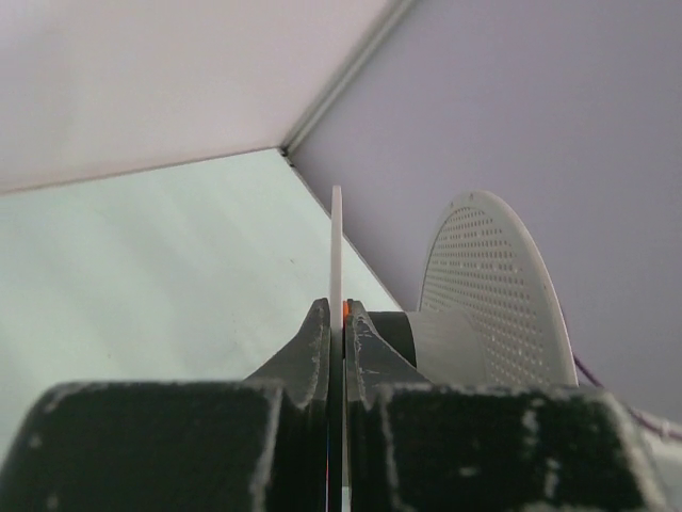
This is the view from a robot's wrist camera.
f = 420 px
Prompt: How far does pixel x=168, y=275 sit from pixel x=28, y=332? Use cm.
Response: 17.7

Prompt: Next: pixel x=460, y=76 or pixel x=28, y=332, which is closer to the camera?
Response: pixel x=28, y=332

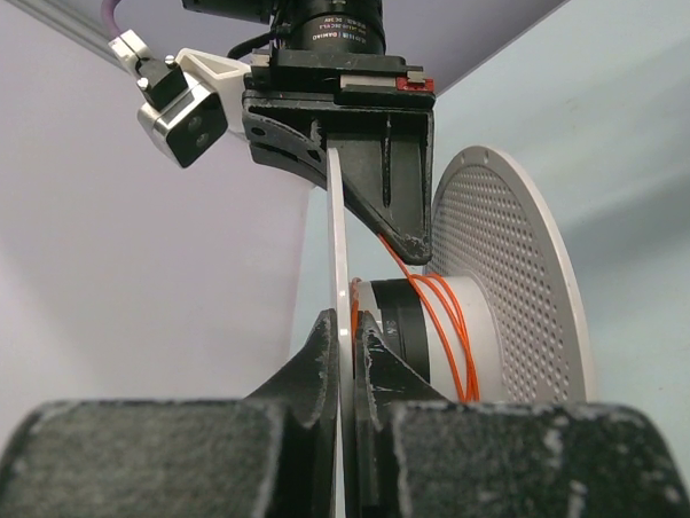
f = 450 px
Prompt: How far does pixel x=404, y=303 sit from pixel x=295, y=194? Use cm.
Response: 78.9

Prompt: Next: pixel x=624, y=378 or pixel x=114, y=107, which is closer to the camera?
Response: pixel x=624, y=378

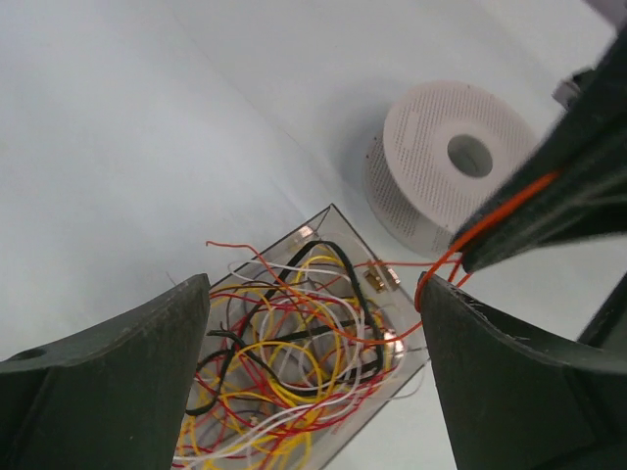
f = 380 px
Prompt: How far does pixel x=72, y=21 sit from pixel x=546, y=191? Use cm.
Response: 52.1

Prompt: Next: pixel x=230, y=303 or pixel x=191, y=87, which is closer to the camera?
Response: pixel x=230, y=303

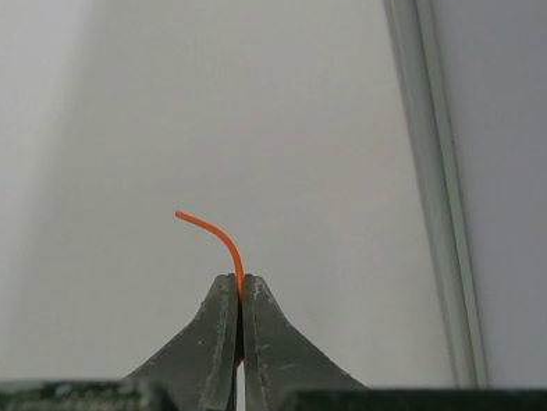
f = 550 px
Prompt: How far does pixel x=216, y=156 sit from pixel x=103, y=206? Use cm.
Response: 12.8

